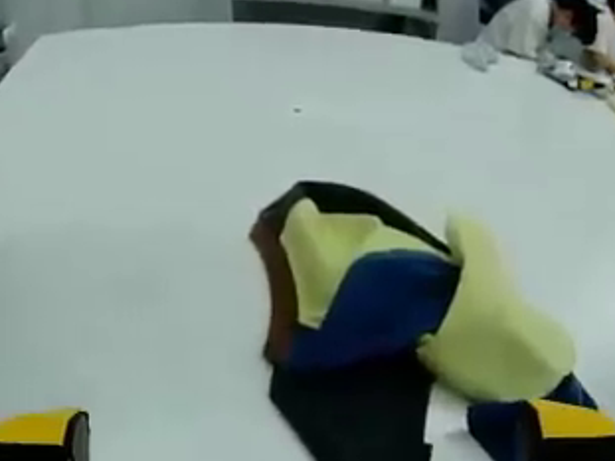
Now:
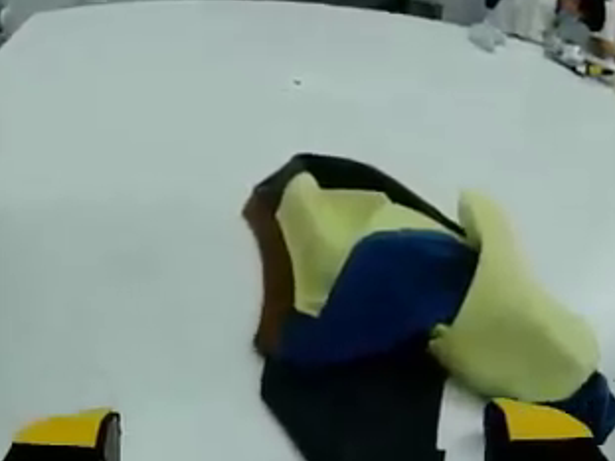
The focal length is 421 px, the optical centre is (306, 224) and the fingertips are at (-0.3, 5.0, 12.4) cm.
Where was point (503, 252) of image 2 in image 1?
[485, 268]
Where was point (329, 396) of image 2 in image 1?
[331, 397]
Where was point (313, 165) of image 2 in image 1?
[313, 191]
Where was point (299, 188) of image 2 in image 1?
[301, 213]
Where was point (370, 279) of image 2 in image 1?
[365, 295]
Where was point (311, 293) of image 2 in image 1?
[312, 308]
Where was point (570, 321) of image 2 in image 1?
[547, 329]
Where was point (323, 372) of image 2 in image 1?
[324, 377]
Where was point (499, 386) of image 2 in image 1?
[480, 388]
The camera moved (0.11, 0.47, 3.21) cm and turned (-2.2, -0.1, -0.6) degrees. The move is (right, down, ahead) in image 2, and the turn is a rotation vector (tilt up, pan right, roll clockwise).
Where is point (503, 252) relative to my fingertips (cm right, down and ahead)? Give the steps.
In image 1: (485, 268)
Lens distortion: too large to triangulate
Depth ≈ 24.1 cm
Right of the camera ≈ 12.2 cm
Down from the camera ≈ 1.7 cm
From the fingertips = (right, down, depth) - fingertips = (12.2, 1.7, 24.1) - (-0.3, 5.0, 12.4) = (12.5, -3.3, 11.7) cm
Between the fingers? no
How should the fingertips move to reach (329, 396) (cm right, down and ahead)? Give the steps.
In image 1: (331, 397)
Lens distortion: too large to triangulate
Depth ≈ 20.7 cm
Right of the camera ≈ 1.2 cm
Down from the camera ≈ 9.0 cm
From the fingertips = (right, down, depth) - fingertips = (1.2, 9.0, 20.7) - (-0.3, 5.0, 12.4) = (1.5, 4.0, 8.3) cm
Between the fingers? no
